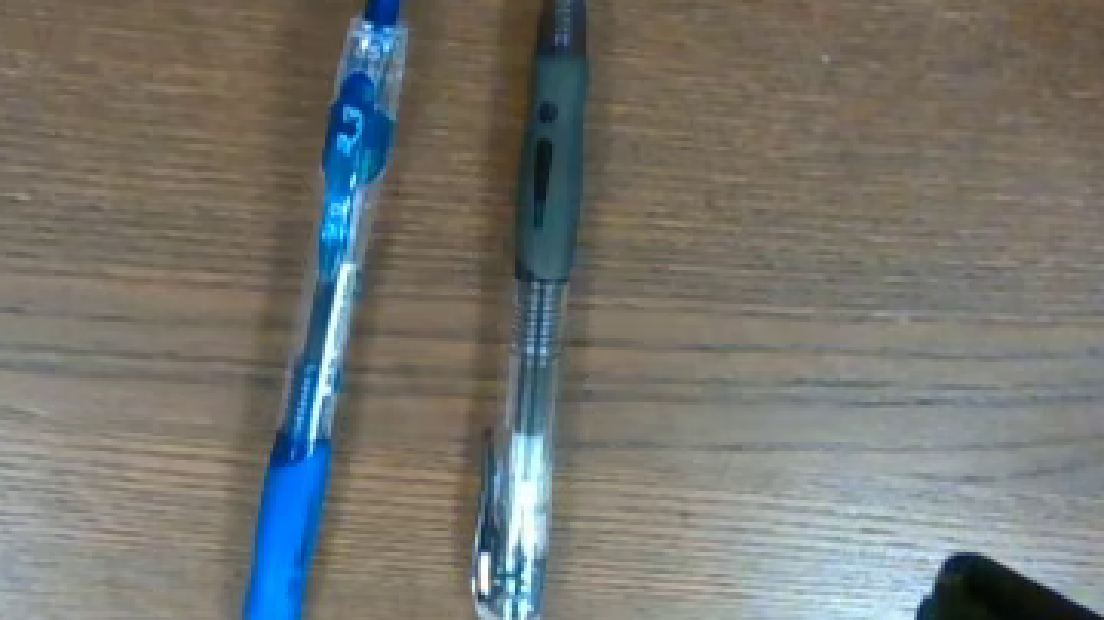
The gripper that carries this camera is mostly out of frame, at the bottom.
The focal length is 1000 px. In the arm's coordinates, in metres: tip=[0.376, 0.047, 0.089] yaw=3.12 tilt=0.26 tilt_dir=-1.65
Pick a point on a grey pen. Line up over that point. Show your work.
Grey pen: at (519, 471)
Going straight down, the gripper lands at: (437, 338)
Offset right in the picture ≈ 0.016 m
Offset up in the picture ≈ -0.025 m
Picture right, in the arm's axes = (cos(yaw), sin(yaw)) = (cos(3.12), sin(3.12)) = (-1.000, 0.022)
Picture up, in the arm's axes = (-sin(yaw), cos(yaw)) = (-0.022, -1.000)
Move = offset right × picture right + offset up × picture up = 0.016 × (-1.000, 0.022) + (-0.025) × (-0.022, -1.000) = (-0.015, 0.025) m
Target = tip + move = (0.376, 0.047) + (-0.015, 0.025) = (0.361, 0.072) m
Length of the move = √((-0.015)² + 0.025²) = 0.029 m
Lined up before the move (within 0.02 m)? 0.029 ≥ 0.02, so no
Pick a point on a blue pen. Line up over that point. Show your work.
Blue pen: at (375, 38)
Going straight down, the gripper lands at: (437, 338)
Offset right in the picture ≈ -0.010 m
Offset up in the picture ≈ 0.056 m
Picture right, in the arm's axes = (cos(yaw), sin(yaw)) = (cos(3.12), sin(3.12)) = (-1.000, 0.022)
Picture up, in the arm's axes = (-sin(yaw), cos(yaw)) = (-0.022, -1.000)
Move = offset right × picture right + offset up × picture up = -0.010 × (-1.000, 0.022) + 0.056 × (-0.022, -1.000) = (0.009, -0.056) m
Target = tip + move = (0.376, 0.047) + (0.009, -0.056) = (0.385, -0.009) m
Length of the move = √(0.009² + (-0.056)²) = 0.057 m
Lined up before the move (within 0.02 m)? 0.057 ≥ 0.02, so no
